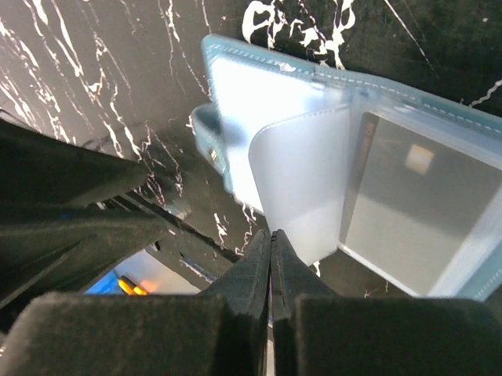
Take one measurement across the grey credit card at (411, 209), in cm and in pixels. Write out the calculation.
True size ≈ 5.2 cm
Edge pixels: (349, 182), (469, 235)
Size in the image = √((469 - 349)² + (235 - 182)²) = 131 px
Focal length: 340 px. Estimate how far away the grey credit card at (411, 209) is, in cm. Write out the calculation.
Distance = focal length × true size / size in the image = 340 × 5.2 / 131 = 13.5 cm
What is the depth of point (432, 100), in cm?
12.1
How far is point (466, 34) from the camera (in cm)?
10.4
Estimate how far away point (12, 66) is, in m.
0.381
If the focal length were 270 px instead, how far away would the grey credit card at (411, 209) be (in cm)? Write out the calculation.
Distance = focal length × true size / size in the image = 270 × 5.2 / 131 = 10.7 cm
